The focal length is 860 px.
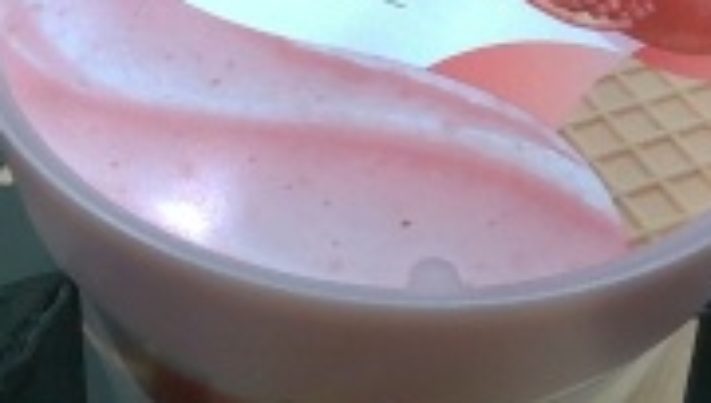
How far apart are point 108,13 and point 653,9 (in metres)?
0.049

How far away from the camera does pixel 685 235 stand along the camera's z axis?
6.8 cm

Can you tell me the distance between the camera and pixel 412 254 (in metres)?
0.067

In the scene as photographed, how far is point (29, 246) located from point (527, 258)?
0.162 metres

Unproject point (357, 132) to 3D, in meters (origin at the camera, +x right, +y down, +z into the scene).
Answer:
(0.000, -0.006, 0.073)

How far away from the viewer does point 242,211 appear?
69mm

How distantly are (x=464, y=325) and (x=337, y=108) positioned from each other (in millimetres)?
22

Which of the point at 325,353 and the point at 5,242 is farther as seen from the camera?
the point at 5,242

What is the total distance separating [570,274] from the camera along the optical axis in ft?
0.214

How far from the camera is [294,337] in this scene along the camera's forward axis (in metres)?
0.069

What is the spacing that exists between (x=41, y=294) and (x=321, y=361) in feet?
0.109

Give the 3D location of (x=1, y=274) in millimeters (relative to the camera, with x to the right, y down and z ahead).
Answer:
(-83, 17, 197)

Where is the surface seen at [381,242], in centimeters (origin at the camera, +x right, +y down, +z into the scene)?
(0.2, 0.3, 6.7)

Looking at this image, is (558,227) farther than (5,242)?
No

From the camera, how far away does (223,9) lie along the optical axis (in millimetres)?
80

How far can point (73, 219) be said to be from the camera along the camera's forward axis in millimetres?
71

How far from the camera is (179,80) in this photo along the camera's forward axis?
2.98 inches

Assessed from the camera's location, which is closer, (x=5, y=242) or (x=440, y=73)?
(x=440, y=73)

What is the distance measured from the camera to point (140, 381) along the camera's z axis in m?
0.092

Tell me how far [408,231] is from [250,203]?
0.51 inches
